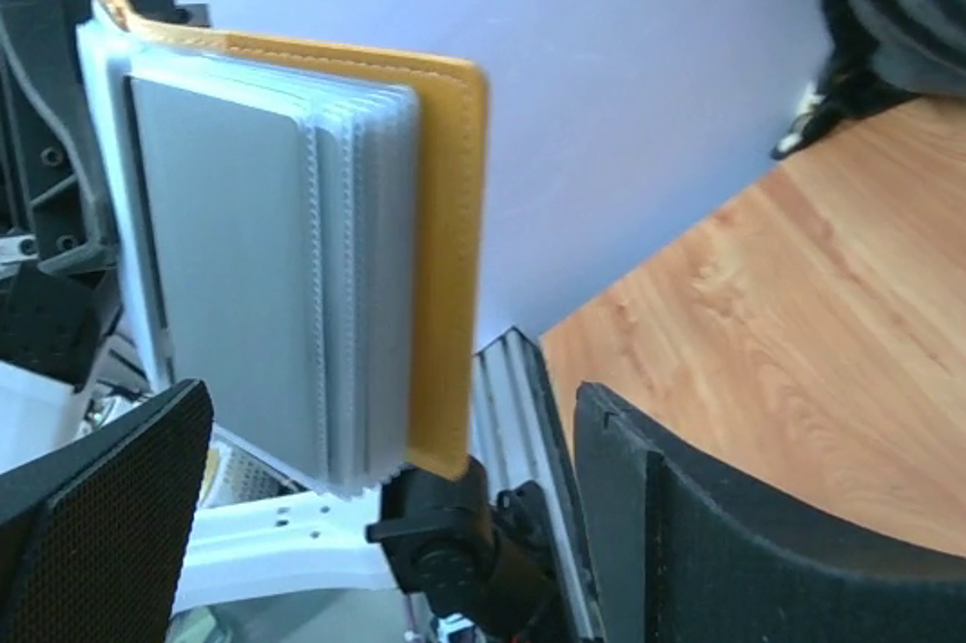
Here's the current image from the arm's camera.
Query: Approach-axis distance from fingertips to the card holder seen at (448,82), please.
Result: 3.5 cm
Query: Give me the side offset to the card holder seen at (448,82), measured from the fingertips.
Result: right 1.0 cm
